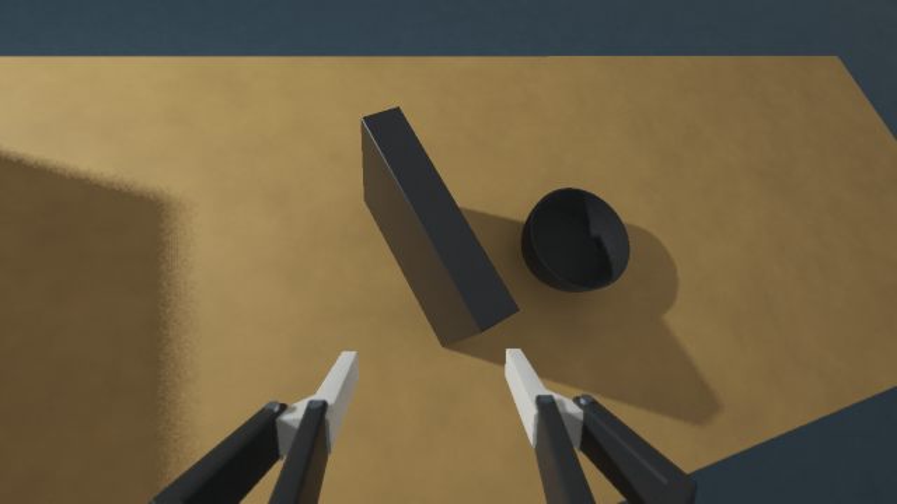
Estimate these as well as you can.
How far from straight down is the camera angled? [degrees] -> 23°
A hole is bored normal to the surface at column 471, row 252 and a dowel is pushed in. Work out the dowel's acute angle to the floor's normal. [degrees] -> 0°
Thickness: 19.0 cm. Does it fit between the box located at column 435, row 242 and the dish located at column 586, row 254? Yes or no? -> No
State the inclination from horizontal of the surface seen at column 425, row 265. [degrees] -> 90°
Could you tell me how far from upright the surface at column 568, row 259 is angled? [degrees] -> 90°
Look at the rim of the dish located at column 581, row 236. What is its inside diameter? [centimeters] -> 11.7 cm
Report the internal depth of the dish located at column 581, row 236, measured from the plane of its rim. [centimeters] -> 4.4 cm
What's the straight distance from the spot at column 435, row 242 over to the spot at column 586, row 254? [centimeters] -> 25.9 cm
